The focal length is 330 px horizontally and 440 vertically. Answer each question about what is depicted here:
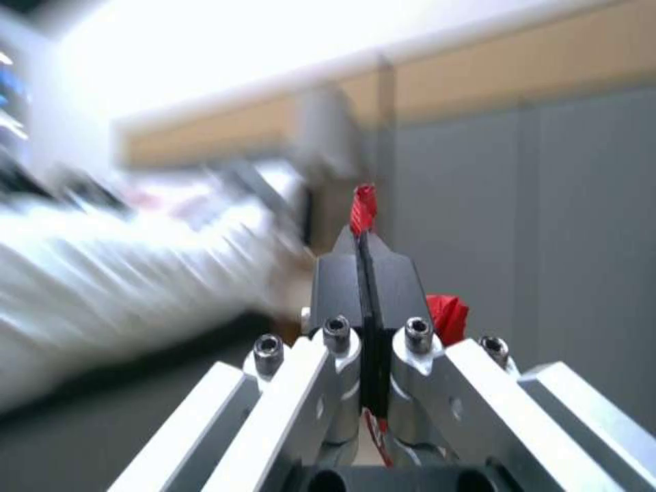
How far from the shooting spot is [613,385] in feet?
1.722

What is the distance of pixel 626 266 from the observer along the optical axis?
541 mm

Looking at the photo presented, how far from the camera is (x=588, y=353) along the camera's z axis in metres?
0.607

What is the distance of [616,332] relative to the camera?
1.746ft

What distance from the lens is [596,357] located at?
581 mm

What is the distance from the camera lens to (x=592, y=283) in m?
0.626

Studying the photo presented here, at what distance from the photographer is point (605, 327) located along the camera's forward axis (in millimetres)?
567

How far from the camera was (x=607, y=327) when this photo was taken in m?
0.561

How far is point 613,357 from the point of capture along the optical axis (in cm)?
52.9
